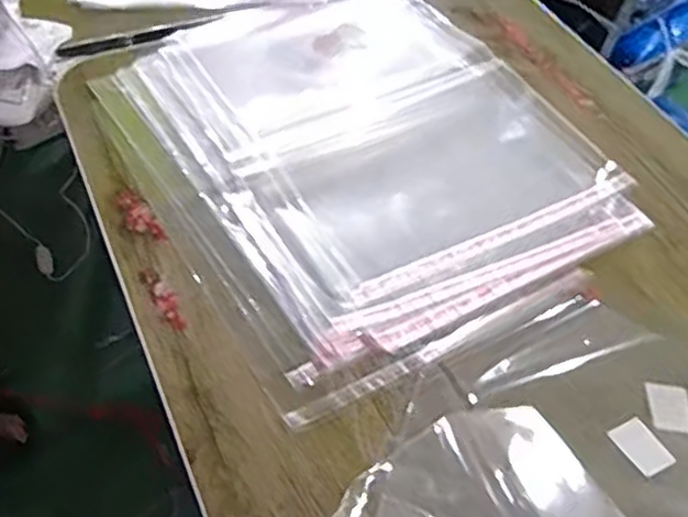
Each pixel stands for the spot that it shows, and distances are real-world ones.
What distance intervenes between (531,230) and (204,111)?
1.113 ft

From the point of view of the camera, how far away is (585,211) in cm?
70.2

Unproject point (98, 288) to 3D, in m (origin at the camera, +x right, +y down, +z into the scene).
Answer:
(-0.402, 0.049, 1.108)

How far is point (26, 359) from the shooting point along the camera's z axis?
1081 millimetres

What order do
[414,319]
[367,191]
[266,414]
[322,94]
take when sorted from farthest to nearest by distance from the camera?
[322,94] → [367,191] → [414,319] → [266,414]

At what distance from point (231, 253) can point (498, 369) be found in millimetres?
240

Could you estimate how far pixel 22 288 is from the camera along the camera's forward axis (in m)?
1.115

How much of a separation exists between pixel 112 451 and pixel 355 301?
1.748 feet

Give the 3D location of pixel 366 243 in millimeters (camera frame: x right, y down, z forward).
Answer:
(17, -13, 643)

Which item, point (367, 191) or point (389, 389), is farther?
point (367, 191)

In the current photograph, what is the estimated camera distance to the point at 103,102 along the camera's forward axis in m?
0.724

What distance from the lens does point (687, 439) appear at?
580 mm

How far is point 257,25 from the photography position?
0.842 meters

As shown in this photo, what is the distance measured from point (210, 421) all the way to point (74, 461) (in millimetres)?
517

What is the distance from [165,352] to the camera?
550 mm

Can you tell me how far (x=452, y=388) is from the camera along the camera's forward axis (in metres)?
0.566

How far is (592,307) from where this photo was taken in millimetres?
627

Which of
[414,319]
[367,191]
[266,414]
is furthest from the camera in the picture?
[367,191]

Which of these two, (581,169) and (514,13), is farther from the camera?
(514,13)

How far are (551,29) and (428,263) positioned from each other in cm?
42.4

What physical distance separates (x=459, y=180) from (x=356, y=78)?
173mm

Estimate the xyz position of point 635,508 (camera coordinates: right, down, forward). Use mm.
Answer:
(200, 176, 537)

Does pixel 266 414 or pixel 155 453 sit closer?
pixel 266 414
